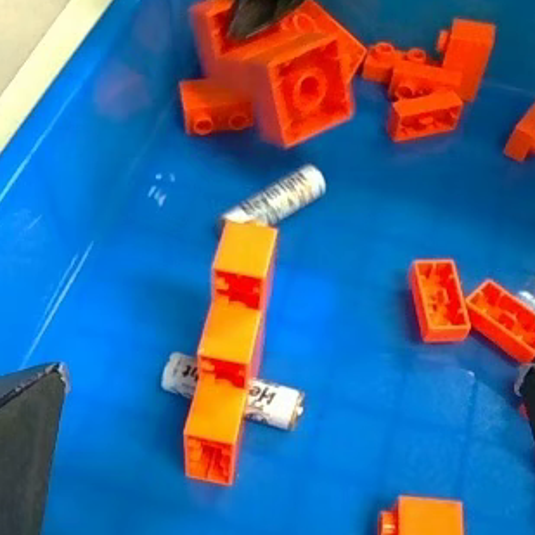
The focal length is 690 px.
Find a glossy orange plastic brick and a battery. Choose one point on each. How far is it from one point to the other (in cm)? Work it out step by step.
Glossy orange plastic brick: at (502, 317), depth: about 23.5 cm
Battery: at (276, 404), depth: about 21.5 cm
Gap in the image plane: about 8.4 cm
Depth gap = 23.5 - 21.5 = 2.0 cm
Total distance = sqrt(gap in the image plane^2 + depth gap^2) = sqrt(8.4^2 + 2.0^2) = 8.6 cm
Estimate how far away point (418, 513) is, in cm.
19.4
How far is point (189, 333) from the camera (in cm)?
24.1
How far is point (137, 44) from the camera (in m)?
0.259
